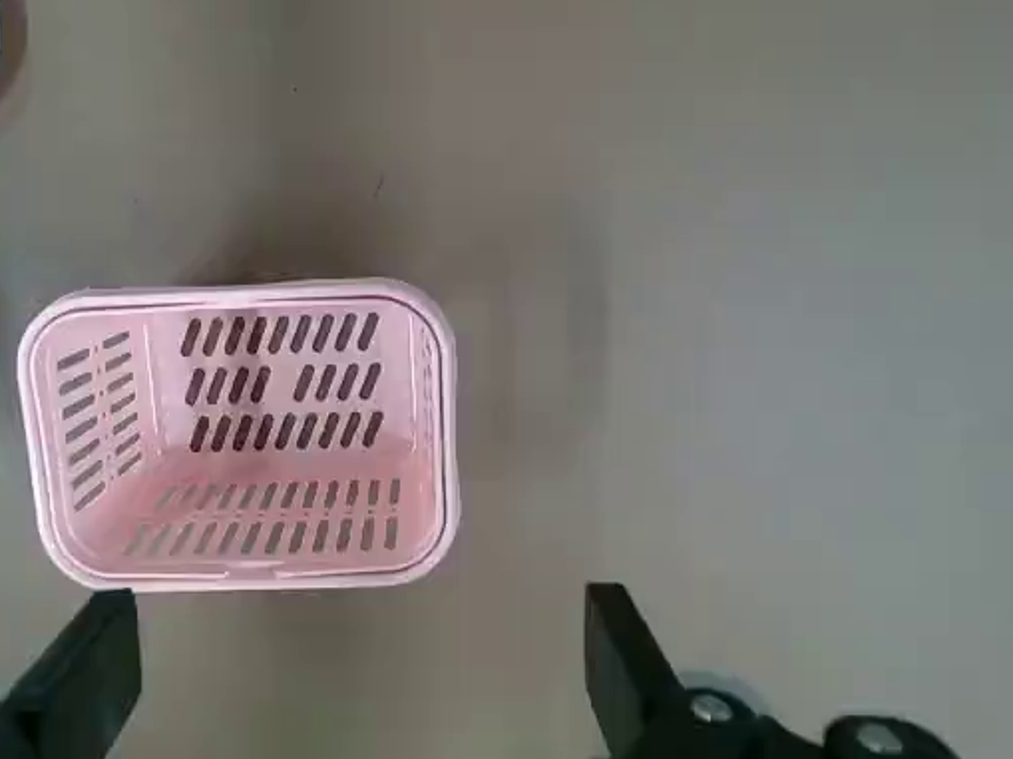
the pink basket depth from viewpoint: 64 cm
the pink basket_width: 19 cm
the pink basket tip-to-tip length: 27 cm
